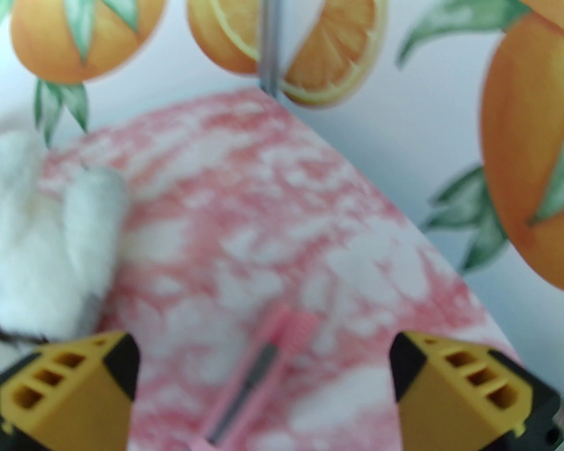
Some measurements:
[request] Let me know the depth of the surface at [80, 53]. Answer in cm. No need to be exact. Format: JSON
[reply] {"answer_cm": 33}
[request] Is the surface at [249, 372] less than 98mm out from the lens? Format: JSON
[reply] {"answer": false}
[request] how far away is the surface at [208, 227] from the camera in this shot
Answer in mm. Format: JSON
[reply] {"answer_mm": 283}
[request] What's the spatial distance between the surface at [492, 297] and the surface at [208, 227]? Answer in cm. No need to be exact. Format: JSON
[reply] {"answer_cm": 34}
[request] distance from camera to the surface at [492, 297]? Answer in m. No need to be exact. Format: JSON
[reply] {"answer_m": 0.25}
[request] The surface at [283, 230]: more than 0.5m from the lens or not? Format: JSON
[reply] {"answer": false}
